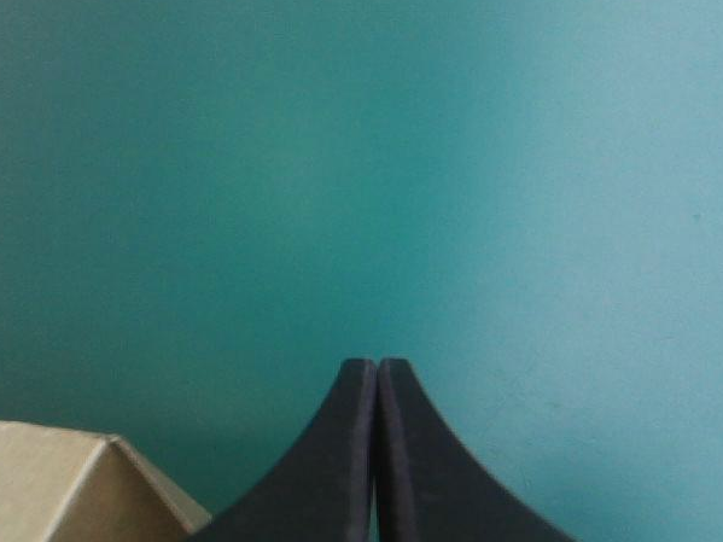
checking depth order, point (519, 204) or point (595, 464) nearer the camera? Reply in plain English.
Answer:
Measured from the camera, the closer of point (519, 204) and point (595, 464) is point (595, 464).
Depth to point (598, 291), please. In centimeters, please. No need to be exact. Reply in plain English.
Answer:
Seen from the camera, point (598, 291) lies at a depth of 30 centimetres.
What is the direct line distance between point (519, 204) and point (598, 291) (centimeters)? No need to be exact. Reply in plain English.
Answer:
Going straight from point (519, 204) to point (598, 291) covers 6 centimetres.
